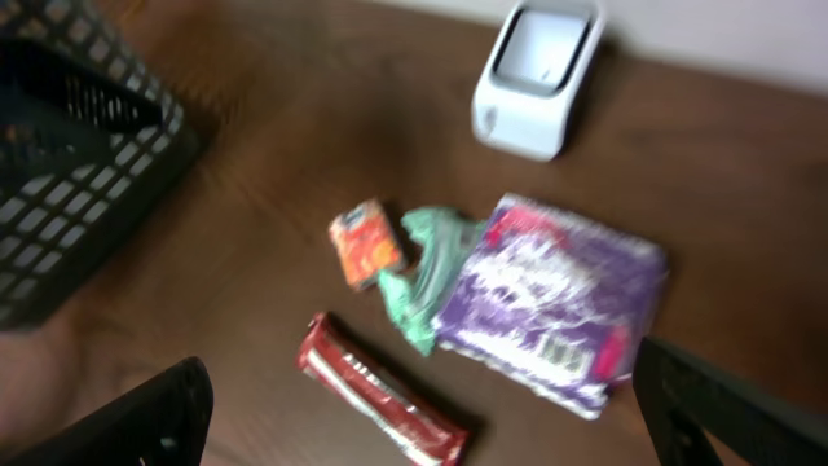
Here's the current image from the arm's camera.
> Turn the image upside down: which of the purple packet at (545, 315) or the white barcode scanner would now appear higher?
the purple packet
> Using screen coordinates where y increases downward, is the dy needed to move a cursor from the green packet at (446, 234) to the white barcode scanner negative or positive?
negative
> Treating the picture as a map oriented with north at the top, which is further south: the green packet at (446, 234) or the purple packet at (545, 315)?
the purple packet
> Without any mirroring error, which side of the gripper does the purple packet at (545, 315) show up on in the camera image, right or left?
right
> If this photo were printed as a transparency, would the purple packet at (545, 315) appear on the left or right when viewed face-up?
right
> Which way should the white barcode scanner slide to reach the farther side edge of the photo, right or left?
left
